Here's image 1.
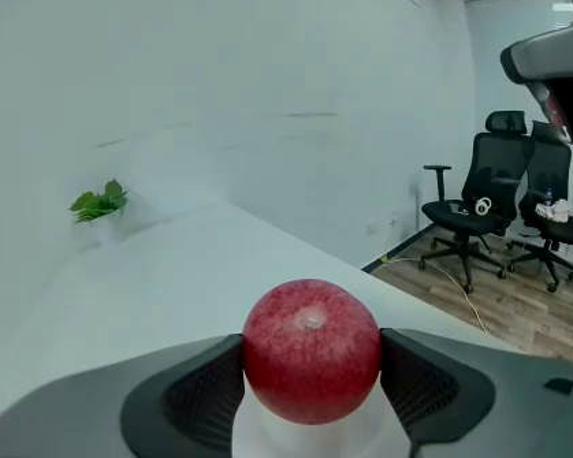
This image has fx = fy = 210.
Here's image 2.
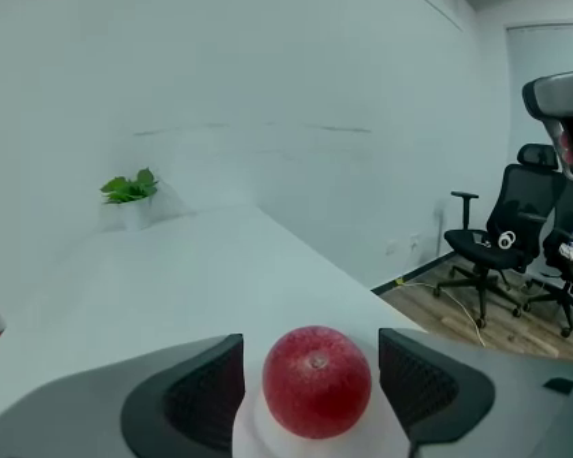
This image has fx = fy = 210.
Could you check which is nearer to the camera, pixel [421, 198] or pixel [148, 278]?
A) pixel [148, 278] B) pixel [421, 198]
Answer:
A
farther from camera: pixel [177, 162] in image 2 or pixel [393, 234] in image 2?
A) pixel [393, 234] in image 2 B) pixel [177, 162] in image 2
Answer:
A
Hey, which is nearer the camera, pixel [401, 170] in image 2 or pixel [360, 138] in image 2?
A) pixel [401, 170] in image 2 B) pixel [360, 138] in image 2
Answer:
B
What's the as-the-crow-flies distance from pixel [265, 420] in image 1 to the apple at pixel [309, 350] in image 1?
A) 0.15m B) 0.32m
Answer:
A
